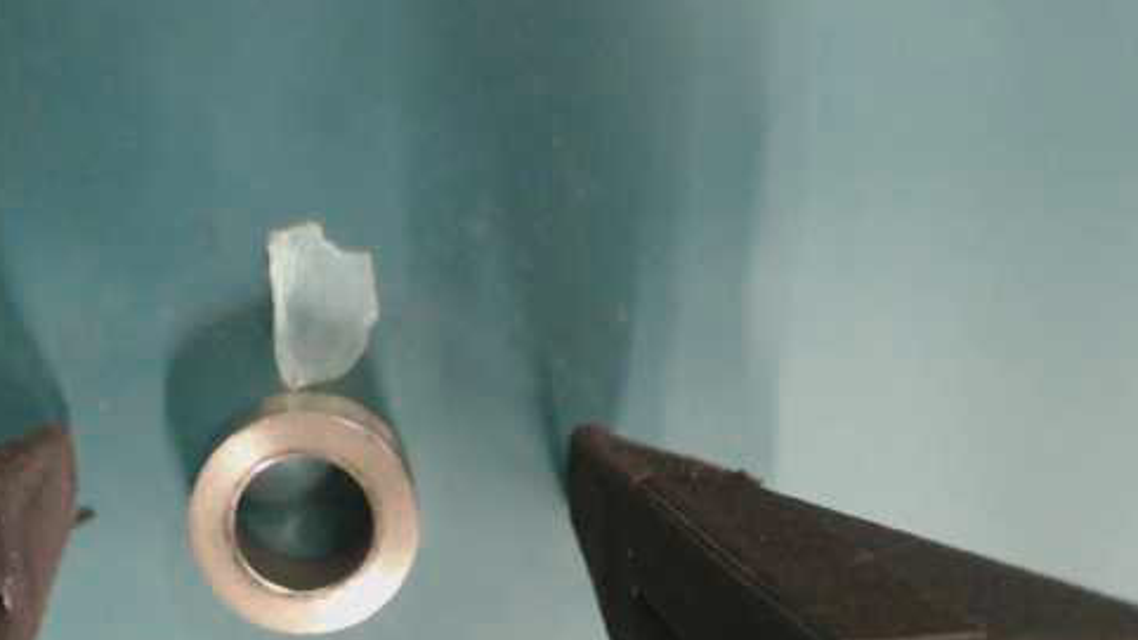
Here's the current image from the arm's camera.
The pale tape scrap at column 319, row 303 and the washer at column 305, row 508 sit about twenty-three millimetres from each other.
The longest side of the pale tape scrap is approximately seventeen millimetres.
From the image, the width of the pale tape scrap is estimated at eleven millimetres.
